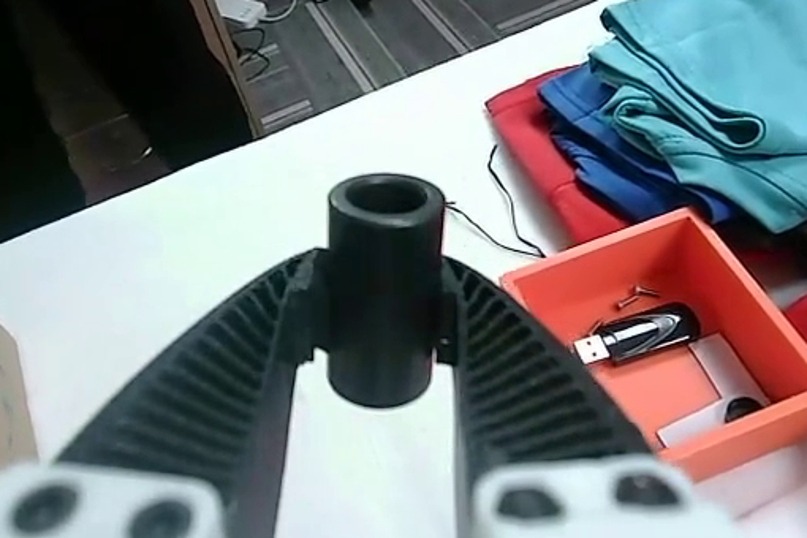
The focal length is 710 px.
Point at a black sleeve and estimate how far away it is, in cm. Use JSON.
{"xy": [385, 265], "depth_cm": 12.1}
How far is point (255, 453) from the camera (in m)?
0.087
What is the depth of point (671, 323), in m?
0.347
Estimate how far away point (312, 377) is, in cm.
37.0
